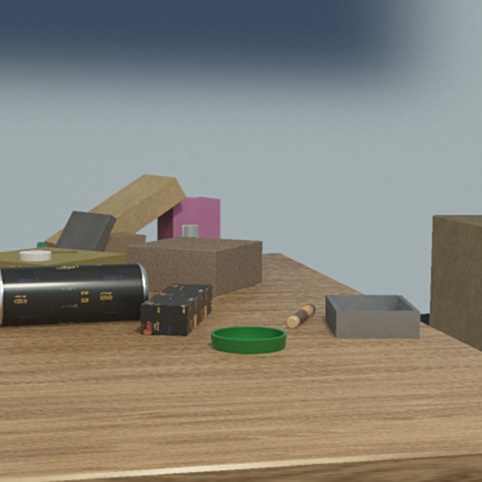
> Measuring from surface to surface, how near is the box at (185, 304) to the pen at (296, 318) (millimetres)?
81
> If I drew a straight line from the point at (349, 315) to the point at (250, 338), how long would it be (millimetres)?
89
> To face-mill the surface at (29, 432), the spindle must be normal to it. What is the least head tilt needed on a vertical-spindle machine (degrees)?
0
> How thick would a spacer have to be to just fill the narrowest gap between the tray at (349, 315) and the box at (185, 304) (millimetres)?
113
